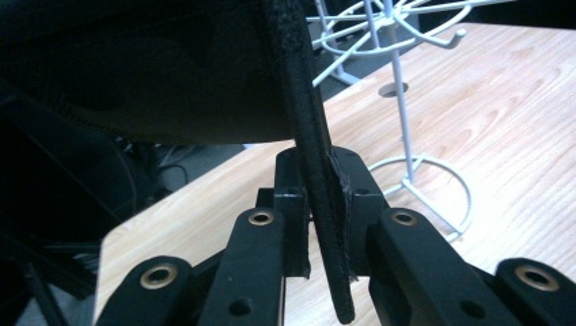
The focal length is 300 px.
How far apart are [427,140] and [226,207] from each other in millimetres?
293

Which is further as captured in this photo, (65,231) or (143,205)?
(143,205)

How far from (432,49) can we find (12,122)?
1.23 meters

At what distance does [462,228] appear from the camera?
0.914ft

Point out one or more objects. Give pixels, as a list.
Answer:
- brim (319, 169)

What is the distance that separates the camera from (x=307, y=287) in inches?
11.64

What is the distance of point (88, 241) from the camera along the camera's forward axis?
1249mm

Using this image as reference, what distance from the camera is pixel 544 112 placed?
357mm

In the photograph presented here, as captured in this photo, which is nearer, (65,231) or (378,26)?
(378,26)

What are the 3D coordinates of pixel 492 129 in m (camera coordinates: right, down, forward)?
(0.253, -0.042, 0.363)

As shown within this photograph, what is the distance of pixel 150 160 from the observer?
1.79m

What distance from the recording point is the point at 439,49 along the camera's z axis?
0.55 meters

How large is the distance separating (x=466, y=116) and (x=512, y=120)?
0.05 m

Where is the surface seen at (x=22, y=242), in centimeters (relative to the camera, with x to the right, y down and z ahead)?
(-92.6, 27.6, 102.0)

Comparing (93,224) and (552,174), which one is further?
(93,224)

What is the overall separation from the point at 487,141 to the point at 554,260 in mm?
156

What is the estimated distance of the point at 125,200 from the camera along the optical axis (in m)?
1.33

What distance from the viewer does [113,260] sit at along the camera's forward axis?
1.429 feet
